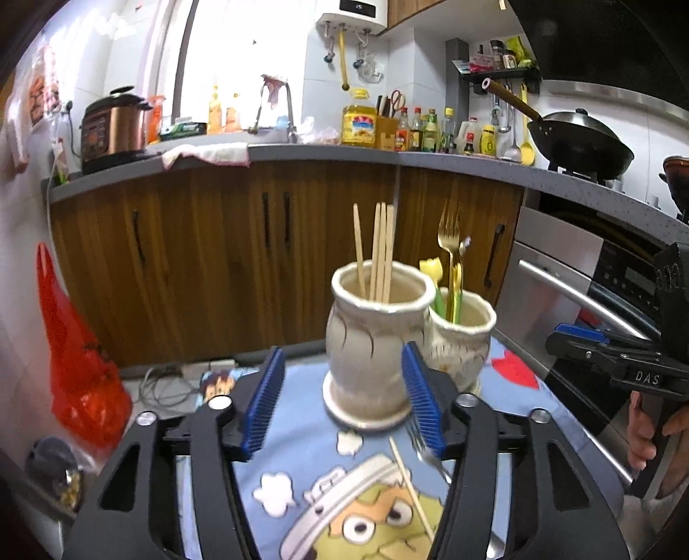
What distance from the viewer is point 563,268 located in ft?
1.216

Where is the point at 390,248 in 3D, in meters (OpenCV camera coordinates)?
(0.042, -0.033, 0.240)

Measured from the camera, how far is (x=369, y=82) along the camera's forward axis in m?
1.110

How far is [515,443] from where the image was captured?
0.061m

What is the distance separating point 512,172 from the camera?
1.361 feet

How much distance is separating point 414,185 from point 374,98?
72.1cm

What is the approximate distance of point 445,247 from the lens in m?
0.287

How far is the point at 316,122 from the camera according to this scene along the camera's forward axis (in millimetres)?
1102

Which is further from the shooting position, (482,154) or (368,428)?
(482,154)

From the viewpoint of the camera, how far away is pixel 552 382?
398 millimetres

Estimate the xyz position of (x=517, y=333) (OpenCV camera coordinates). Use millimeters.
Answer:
(384, 109, 494)

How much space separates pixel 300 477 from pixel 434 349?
170mm

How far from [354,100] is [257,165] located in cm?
73.8

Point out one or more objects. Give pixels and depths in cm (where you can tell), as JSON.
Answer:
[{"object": "blue cartoon cloth", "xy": [302, 465], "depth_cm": 20.4}, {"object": "steel oven", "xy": [581, 293]}, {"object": "loose chopstick", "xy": [409, 487], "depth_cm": 18.2}, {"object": "taller holder", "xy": [373, 340], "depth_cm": 19.1}, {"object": "gold fork", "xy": [450, 259]}, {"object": "rice cooker", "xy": [112, 129]}]

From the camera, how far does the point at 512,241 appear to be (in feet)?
1.583

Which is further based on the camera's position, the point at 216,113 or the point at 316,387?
the point at 216,113

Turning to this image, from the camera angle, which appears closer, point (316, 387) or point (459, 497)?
point (459, 497)

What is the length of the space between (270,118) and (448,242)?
3.771ft
